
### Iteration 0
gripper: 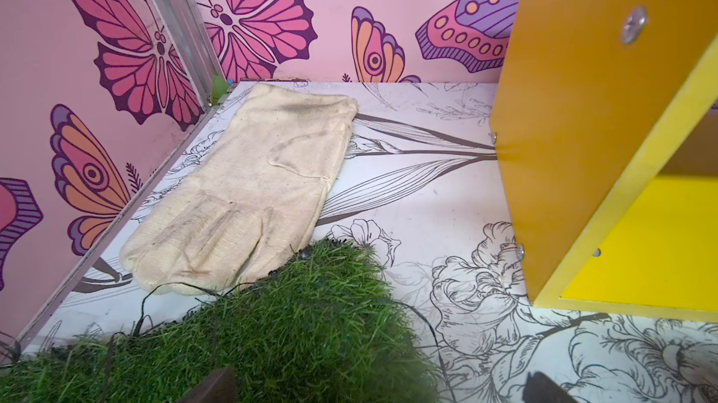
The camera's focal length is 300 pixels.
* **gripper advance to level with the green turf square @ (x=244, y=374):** 1.5 inches.
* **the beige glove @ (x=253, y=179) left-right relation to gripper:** Left.

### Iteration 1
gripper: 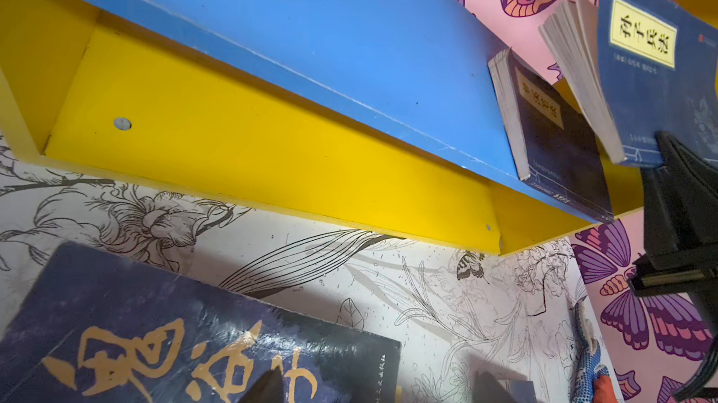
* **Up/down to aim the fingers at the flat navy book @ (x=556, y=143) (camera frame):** Up.

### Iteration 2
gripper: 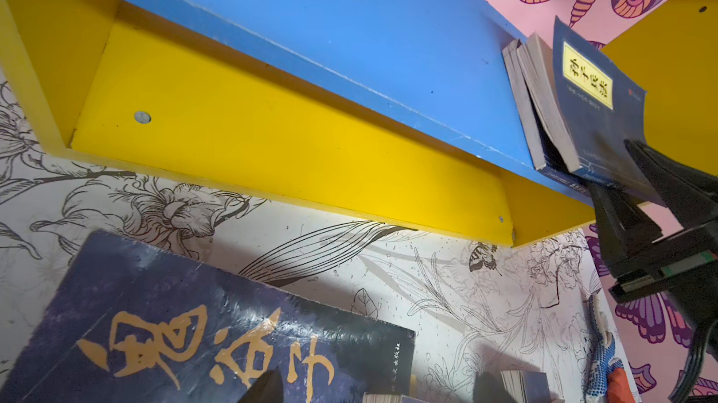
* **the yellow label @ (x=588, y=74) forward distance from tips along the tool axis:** 9.4 inches.

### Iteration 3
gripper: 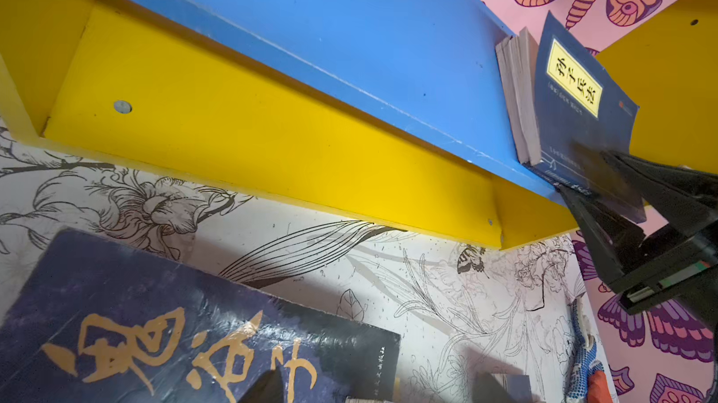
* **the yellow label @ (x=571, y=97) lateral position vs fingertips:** 7.2 inches to the right.
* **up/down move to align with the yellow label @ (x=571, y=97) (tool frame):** 2.3 inches up.
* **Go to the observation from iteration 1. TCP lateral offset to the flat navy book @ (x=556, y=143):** 7.3 inches to the right.

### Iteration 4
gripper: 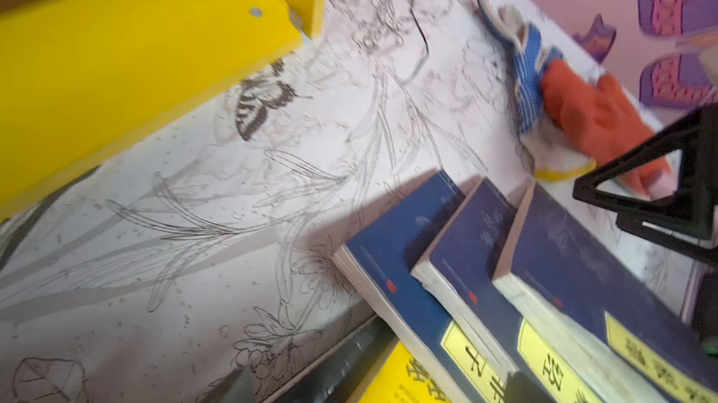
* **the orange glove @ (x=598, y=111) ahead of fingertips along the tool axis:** 9.7 inches.

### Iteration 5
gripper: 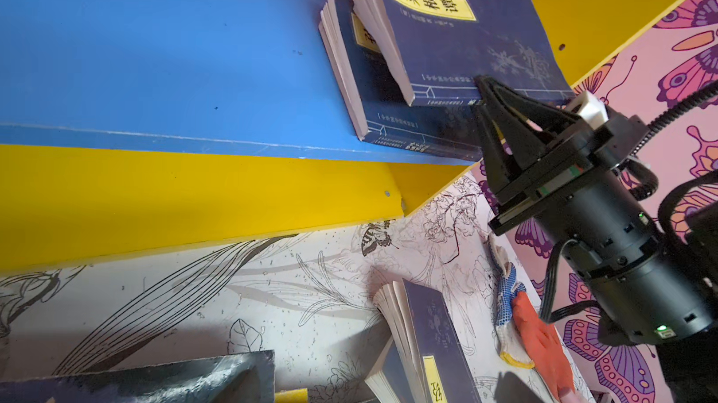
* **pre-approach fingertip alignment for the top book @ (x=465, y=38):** 3.0 inches to the right, 4.0 inches up.
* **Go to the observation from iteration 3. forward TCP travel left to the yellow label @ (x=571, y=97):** 8.8 inches.
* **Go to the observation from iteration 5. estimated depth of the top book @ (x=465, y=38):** 9.7 inches.
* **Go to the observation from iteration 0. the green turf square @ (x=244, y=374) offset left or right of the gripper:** 2.5 inches to the left.
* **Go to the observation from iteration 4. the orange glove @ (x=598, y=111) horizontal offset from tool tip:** 8.9 inches to the right.
